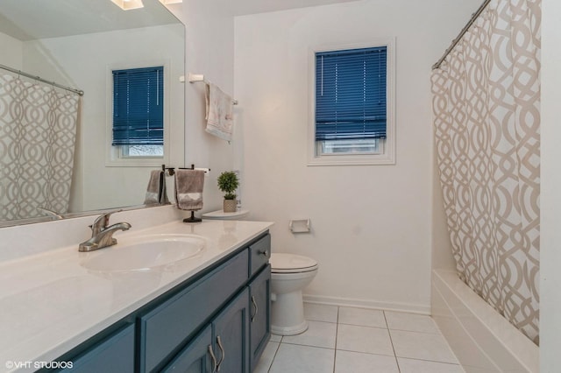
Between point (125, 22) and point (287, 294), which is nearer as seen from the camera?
point (125, 22)

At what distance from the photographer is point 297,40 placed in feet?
7.66

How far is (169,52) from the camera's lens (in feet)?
5.21

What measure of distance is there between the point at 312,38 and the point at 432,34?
91 centimetres

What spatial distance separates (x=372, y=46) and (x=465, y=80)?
861mm

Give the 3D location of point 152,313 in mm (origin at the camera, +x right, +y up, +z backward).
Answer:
(-298, -296, -643)

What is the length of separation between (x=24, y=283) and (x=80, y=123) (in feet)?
2.15

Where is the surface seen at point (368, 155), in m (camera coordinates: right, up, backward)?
(0.71, 0.25, -2.23)

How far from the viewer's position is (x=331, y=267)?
231 cm

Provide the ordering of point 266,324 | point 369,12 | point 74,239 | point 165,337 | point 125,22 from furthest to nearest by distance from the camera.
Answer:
point 369,12 > point 266,324 > point 125,22 > point 74,239 > point 165,337

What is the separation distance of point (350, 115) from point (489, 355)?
173 centimetres

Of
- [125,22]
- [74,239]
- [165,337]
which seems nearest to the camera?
[165,337]

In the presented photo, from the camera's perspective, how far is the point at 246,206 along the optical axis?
8.04ft

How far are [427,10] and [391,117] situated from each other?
32.8 inches

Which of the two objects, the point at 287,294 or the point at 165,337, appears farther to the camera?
the point at 287,294

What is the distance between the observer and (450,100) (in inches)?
70.9

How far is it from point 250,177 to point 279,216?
43cm

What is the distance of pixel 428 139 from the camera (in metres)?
2.12

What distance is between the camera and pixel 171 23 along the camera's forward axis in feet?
5.26

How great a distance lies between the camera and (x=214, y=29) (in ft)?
6.99

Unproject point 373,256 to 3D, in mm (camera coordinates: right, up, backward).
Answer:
(754, -570, -2232)

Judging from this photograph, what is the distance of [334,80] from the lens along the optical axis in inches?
89.8

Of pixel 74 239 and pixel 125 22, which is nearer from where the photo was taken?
pixel 74 239
